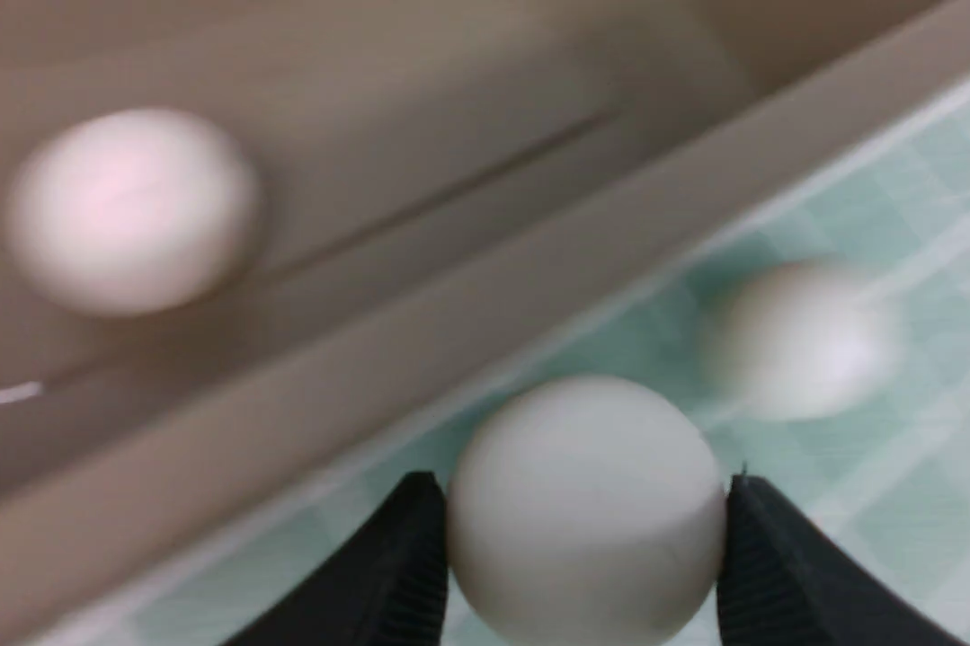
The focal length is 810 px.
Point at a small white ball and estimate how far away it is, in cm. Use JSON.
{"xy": [809, 342], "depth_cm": 19.3}
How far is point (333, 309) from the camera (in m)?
0.176
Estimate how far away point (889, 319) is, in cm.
20.1
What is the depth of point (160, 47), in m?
0.192
